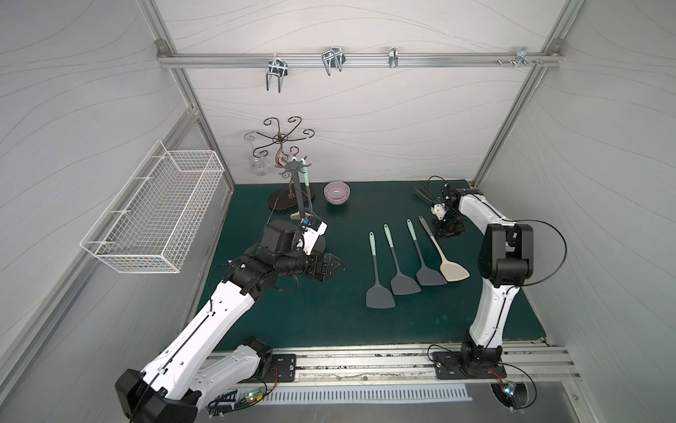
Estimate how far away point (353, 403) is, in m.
0.703
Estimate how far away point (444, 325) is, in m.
0.840
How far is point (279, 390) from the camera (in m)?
0.721
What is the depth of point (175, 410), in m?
0.379
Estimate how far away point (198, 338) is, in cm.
42.1
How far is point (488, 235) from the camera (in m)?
0.578
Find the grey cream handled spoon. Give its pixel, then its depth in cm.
(446, 267), 95.7 cm
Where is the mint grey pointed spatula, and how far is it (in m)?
(304, 170), 0.757 m
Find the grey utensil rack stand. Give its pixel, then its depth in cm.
(295, 167), 71.9 cm
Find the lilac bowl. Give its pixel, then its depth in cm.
(336, 192), 114.9 cm
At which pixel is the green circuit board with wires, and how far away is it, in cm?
(218, 407), 68.1 cm
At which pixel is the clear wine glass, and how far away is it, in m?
(258, 163), 1.013 m
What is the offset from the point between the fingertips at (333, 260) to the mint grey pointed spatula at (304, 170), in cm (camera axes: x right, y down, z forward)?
-8.7, -25.5, 4.6
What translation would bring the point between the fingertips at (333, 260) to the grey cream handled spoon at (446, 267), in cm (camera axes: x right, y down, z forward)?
40.8, 7.6, 24.6
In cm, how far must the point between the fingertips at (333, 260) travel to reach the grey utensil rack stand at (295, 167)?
27.6
